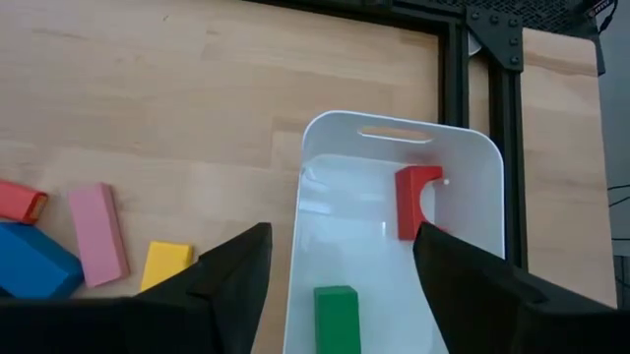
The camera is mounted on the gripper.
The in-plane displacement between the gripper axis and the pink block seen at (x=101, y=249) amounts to 6.7 in to the left and 3.0 in down.
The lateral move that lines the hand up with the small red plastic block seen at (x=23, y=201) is 8.9 in to the left.
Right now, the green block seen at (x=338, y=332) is 6.0 in from the gripper tips.
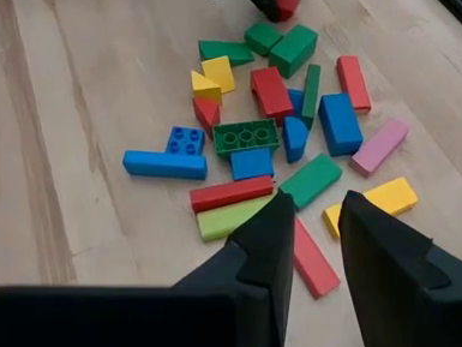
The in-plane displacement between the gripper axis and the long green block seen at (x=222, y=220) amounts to 2.6 in to the left and 5.3 in down.
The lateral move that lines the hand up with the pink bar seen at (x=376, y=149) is 3.3 in to the right.
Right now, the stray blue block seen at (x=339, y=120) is 11.6 in from the gripper tips.
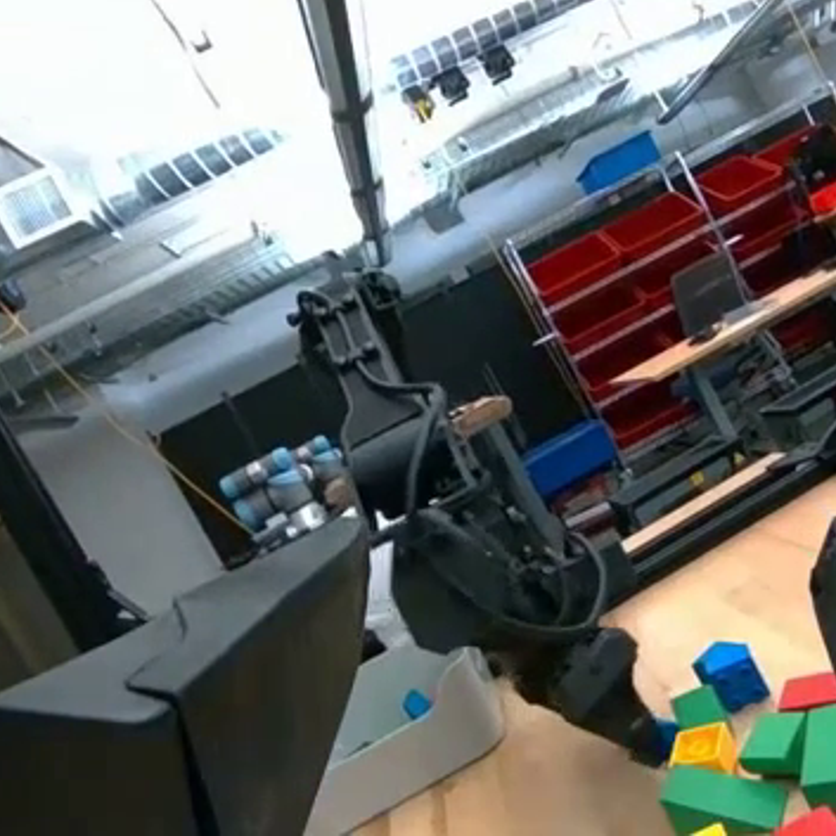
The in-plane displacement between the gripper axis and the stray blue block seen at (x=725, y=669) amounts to 4.7 in to the right and 11.0 in down.
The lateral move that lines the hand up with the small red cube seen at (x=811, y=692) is 6.2 in to the right.
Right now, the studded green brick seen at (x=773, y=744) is 15.0 in from the gripper tips.
